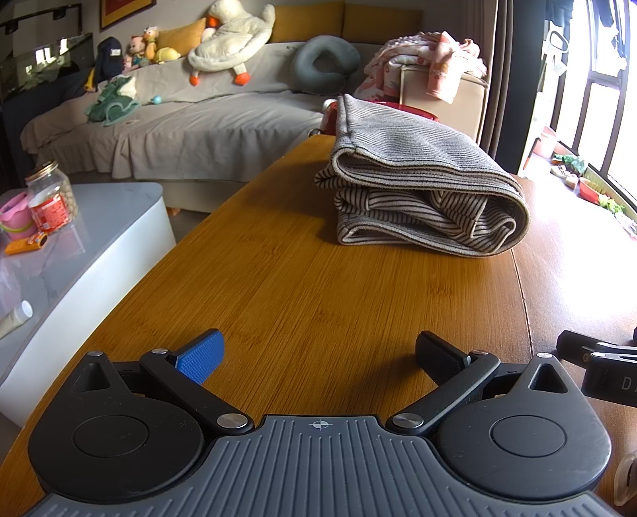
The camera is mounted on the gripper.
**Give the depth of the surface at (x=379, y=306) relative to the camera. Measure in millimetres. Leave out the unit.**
174

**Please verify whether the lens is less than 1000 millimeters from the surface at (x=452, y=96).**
yes

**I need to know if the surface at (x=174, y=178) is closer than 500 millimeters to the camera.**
no

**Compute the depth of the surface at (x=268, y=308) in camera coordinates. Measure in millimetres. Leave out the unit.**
172

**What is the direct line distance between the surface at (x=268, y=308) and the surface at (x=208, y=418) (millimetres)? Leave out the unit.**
112

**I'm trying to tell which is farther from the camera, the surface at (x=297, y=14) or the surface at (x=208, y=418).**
surface at (x=297, y=14)

